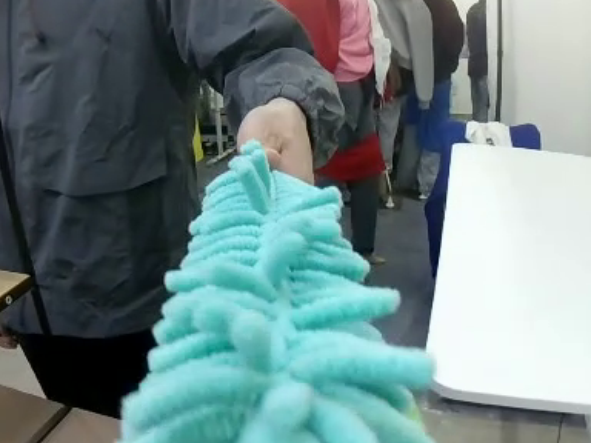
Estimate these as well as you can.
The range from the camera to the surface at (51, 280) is 67.0 cm.
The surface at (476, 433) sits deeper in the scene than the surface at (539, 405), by 104.4 cm.
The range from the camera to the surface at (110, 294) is 68.5 cm.
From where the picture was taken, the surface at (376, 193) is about 247.2 cm away.
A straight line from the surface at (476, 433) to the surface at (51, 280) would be 139.7 cm long.
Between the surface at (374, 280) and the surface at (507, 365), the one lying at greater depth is the surface at (374, 280).
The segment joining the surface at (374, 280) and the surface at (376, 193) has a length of 39.4 cm.
